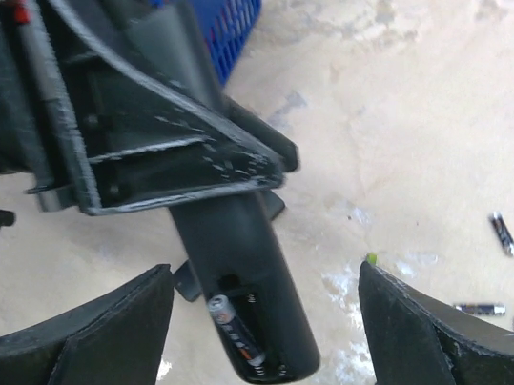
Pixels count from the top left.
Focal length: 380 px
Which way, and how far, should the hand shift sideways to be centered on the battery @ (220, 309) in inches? Left by 0.8 in.
